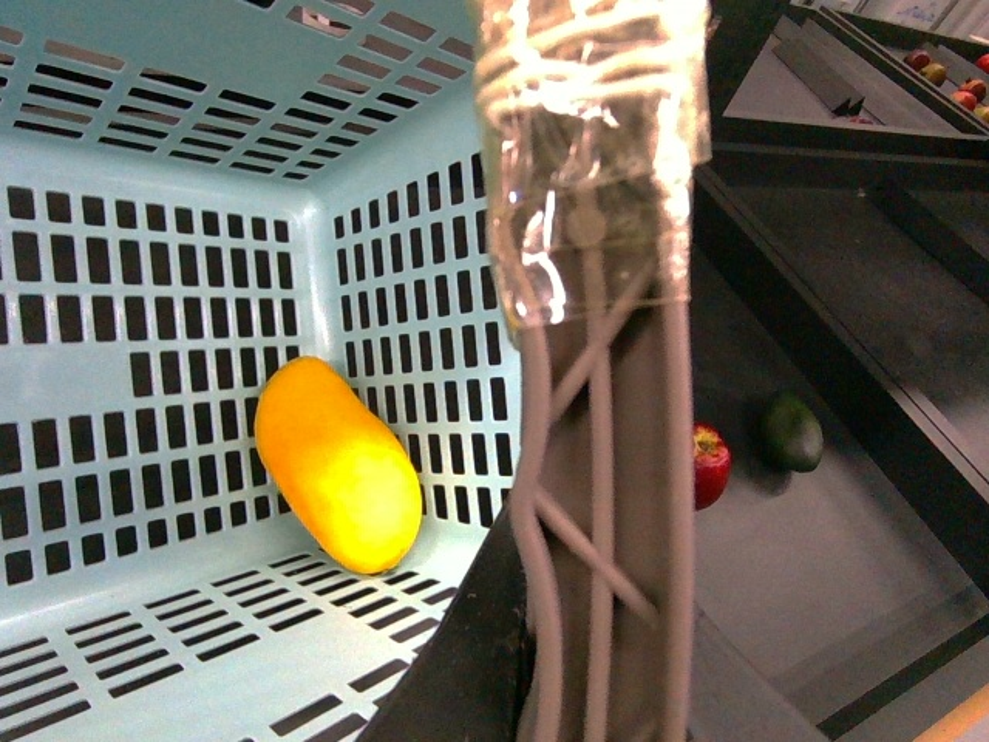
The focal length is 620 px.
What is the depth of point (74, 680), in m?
0.22
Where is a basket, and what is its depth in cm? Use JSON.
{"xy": [156, 309], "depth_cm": 28.7}
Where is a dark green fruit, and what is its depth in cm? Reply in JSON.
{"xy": [791, 435], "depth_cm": 68.3}
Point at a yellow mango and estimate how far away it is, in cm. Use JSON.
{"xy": [337, 466], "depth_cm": 28.4}
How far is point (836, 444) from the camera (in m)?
0.76
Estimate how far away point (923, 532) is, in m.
0.71
